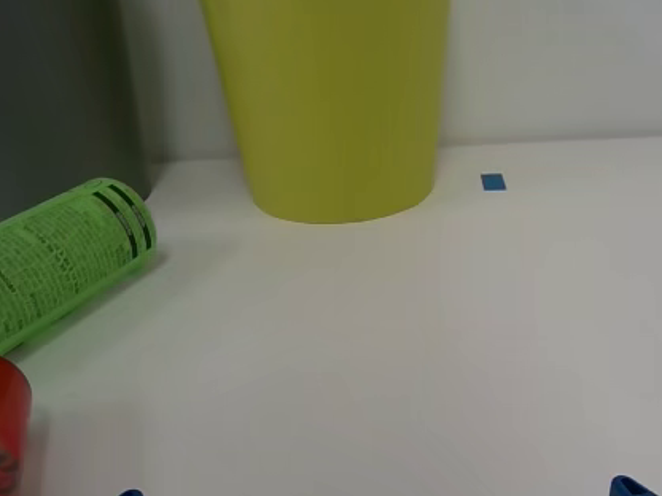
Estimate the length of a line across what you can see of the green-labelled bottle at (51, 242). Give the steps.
Real span ≈ 6.2 cm
Opposite edges: (32, 208), (85, 302)
Apparent span = √((85 - 32)² + (302 - 208)²) = 108 px
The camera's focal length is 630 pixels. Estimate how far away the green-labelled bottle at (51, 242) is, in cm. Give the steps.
Distance = focal length · real span / apparent span = 630 · 6.2 / 108 = 36.2 cm
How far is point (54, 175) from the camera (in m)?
0.470
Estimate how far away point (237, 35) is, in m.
0.414
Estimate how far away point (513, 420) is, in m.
0.289
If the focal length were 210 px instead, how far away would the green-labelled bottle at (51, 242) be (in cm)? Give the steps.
Distance = focal length · real span / apparent span = 210 · 6.2 / 108 = 12.1 cm
